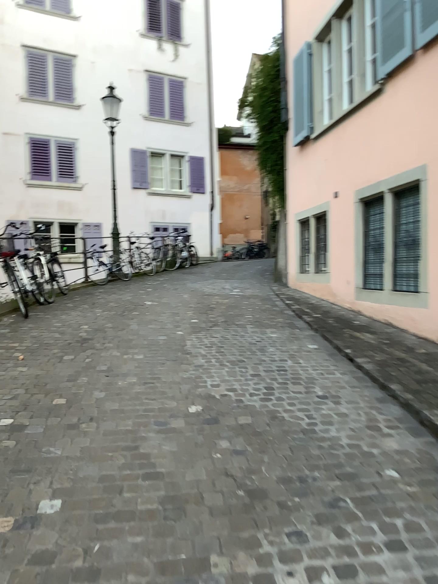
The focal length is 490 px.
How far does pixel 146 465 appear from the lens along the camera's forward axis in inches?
95.8

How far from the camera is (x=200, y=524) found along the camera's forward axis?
1.99 m

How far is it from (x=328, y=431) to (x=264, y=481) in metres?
0.69

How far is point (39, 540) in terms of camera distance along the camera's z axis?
1867 millimetres

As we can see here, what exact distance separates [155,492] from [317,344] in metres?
2.88

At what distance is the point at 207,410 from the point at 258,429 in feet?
1.30

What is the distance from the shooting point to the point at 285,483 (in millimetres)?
2297

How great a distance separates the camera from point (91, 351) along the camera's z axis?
171 inches

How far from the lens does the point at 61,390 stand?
3.42 m

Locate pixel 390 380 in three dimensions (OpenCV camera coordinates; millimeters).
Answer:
(1269, 703, 3582)

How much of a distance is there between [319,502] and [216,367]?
1.93 meters

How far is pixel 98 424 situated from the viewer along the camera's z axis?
2.88 metres

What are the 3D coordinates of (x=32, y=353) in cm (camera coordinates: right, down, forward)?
(-164, 60, 428)

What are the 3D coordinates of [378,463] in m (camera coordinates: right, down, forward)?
(0.82, 0.91, 2.49)

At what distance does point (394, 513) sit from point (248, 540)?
0.66m

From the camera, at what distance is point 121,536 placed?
6.27ft

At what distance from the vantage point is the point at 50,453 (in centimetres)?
253
